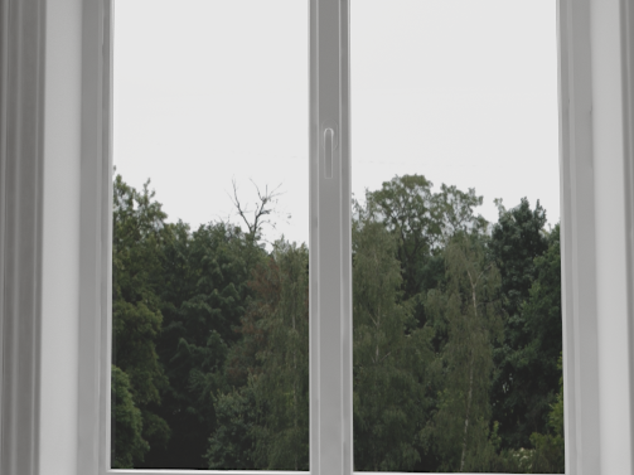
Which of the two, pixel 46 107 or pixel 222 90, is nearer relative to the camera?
pixel 46 107

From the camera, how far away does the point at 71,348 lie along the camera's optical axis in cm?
237

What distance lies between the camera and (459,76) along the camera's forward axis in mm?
2514

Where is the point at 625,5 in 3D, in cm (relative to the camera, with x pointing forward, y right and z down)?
(218, 58, -43)

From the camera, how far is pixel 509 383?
95.2 inches

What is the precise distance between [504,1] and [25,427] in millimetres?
1377

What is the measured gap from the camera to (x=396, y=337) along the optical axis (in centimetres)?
244

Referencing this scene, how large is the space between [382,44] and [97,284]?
83 centimetres

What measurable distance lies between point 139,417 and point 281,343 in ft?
1.18

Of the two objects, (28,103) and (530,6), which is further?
(530,6)

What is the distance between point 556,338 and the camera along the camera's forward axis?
2.43m

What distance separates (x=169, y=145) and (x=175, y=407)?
0.59m

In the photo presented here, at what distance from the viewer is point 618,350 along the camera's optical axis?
7.14ft

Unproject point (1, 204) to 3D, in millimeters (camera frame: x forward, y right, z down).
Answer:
(2151, -616, -65)

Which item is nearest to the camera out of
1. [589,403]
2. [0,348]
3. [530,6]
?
[0,348]

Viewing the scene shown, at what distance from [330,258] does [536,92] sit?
22.6 inches

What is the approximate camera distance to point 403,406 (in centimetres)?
242

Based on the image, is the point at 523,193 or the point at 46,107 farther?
the point at 523,193

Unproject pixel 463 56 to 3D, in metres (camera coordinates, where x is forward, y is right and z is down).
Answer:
(2.52, 0.32, -0.40)

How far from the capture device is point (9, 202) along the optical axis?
7.11ft

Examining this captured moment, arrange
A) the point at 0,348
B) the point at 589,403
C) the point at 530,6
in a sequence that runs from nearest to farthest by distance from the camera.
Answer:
the point at 0,348 < the point at 589,403 < the point at 530,6

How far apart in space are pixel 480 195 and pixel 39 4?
1.01 m

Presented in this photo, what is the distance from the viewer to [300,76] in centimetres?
253
